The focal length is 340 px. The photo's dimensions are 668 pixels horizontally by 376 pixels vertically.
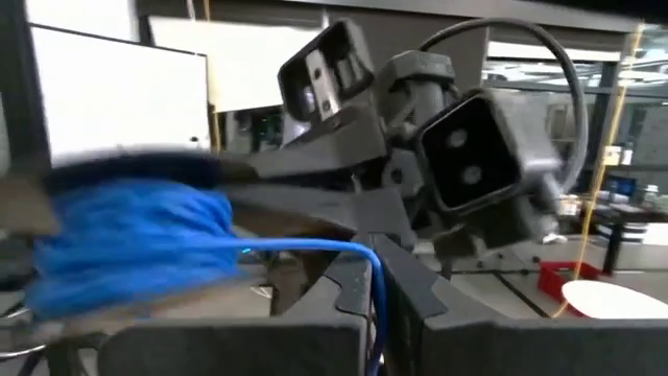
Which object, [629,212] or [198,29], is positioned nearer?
[629,212]

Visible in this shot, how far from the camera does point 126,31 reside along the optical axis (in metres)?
2.703

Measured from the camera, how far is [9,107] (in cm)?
202.0

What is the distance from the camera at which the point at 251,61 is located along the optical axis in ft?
9.895

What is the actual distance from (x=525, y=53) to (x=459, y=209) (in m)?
3.977

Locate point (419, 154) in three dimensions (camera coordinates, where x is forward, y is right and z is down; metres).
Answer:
(0.162, 0.038, -0.017)

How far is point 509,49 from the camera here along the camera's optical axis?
11.053 ft

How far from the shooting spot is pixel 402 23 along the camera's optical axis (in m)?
3.110

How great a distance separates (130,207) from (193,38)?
10.935 ft

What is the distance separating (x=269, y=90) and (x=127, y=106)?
45.88 inches

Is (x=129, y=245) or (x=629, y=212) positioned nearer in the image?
(x=129, y=245)

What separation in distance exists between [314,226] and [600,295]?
5.773 ft

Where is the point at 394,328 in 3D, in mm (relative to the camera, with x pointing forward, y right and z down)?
(79, 13, 33)

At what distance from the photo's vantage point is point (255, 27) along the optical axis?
296.2 cm

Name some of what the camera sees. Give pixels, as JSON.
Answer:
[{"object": "blue wire", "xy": [303, 244]}]

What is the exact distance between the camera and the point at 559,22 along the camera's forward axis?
125.32 inches

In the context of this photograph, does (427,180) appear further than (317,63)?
No

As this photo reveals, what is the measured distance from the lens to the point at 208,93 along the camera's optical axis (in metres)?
2.862
